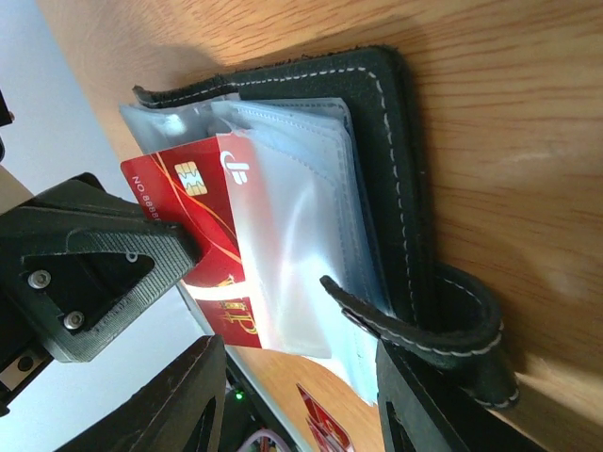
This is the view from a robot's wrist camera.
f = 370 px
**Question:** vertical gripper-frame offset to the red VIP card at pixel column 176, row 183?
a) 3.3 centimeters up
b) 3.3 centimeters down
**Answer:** a) 3.3 centimeters up

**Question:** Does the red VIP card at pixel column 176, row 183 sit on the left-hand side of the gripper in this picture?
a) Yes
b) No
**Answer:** a) Yes

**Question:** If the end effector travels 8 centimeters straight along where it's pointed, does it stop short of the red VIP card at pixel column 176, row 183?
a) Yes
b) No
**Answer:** b) No

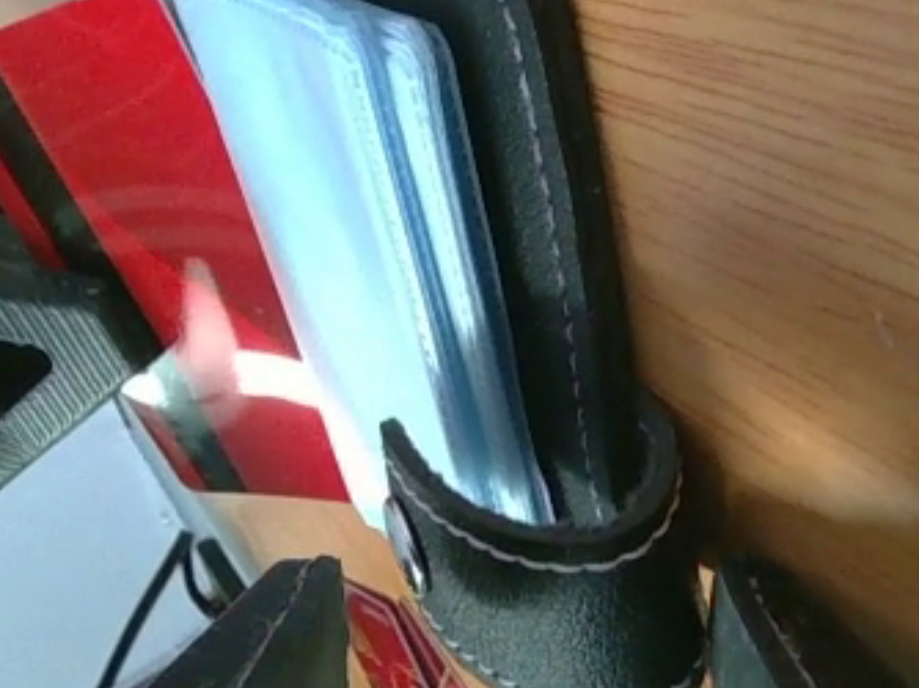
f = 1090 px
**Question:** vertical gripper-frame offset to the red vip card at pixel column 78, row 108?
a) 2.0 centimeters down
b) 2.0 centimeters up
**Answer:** b) 2.0 centimeters up

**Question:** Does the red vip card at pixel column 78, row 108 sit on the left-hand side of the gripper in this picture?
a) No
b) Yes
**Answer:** b) Yes

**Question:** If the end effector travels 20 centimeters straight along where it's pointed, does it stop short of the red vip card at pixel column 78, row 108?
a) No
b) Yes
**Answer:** a) No

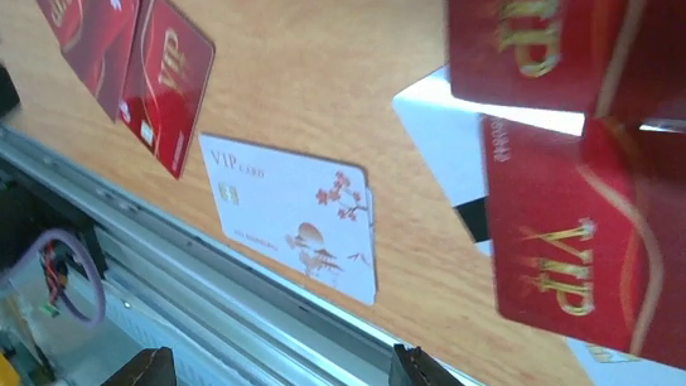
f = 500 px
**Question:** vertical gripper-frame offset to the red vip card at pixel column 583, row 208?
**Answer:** 1.9 centimeters up

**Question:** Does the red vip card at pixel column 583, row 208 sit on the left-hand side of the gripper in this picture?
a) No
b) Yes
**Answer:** a) No

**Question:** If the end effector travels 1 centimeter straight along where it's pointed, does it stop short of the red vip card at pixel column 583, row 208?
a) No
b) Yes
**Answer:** b) Yes

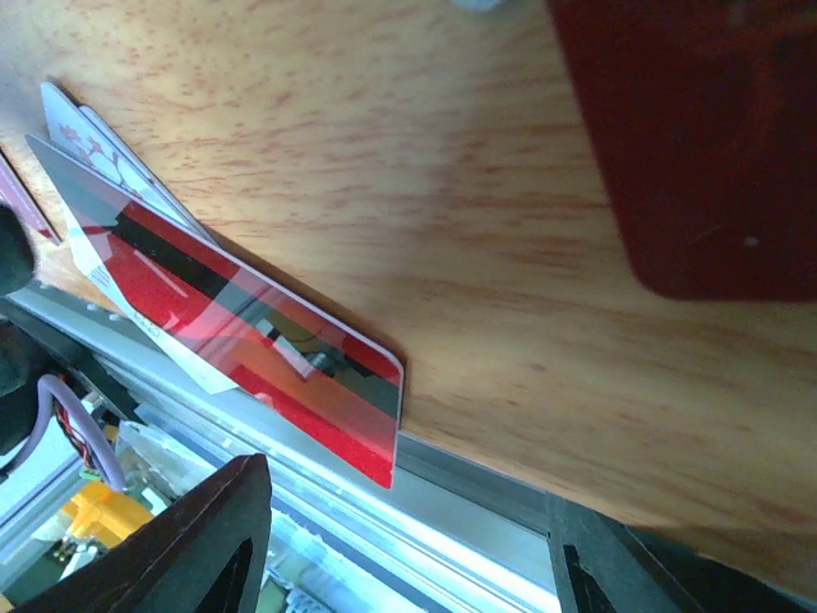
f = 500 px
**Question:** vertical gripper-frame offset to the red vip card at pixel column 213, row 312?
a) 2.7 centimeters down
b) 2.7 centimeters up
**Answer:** b) 2.7 centimeters up

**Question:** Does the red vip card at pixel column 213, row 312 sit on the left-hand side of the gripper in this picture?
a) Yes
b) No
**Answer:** a) Yes

